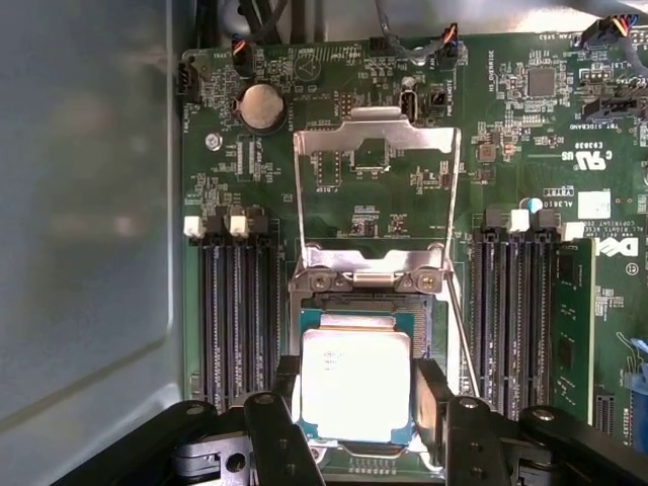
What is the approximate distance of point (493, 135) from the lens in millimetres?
173

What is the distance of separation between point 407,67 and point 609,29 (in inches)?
3.05

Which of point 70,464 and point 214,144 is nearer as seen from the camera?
point 70,464

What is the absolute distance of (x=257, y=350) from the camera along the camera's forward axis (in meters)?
0.185

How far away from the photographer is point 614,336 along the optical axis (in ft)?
0.562

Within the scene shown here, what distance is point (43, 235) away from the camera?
0.365 feet

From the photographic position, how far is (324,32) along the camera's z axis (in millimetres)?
194

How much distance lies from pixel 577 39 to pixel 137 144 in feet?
0.619

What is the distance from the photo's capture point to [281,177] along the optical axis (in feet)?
0.602

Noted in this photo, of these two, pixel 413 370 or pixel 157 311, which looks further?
pixel 157 311

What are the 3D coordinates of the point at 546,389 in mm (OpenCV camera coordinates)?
(95, 61, 171)

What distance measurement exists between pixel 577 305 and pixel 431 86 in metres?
0.108

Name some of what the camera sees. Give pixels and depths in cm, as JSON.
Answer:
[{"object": "cpu", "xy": [354, 369], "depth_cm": 15.1}]

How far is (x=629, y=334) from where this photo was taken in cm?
17.1

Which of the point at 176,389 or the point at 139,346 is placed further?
the point at 176,389

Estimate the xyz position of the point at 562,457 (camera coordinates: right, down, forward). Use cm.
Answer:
(6.0, 5.3, 10.0)

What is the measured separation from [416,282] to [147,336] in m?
0.115

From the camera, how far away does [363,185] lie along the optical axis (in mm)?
180
